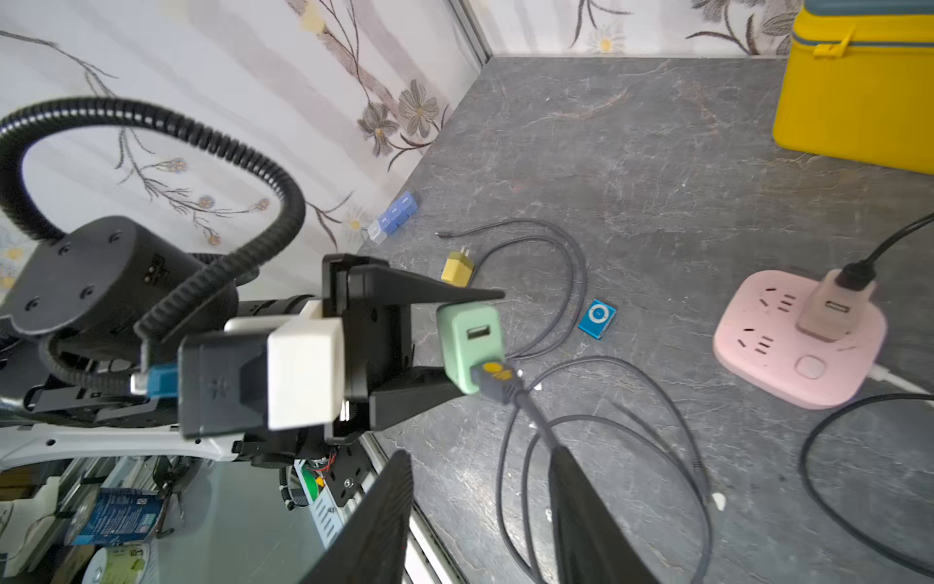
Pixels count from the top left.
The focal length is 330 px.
Sliding the pink power strip at column 809, row 372 toward the green charger at column 468, row 323? Push it left or right, as the camera sees it? Answer in JSON.
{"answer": "left"}
Numbering them 1 and 2 from the left in this photo, which gets number 1, the green charger at column 468, row 323 or the pink power strip at column 809, row 372? Answer in JSON.
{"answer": "the green charger"}
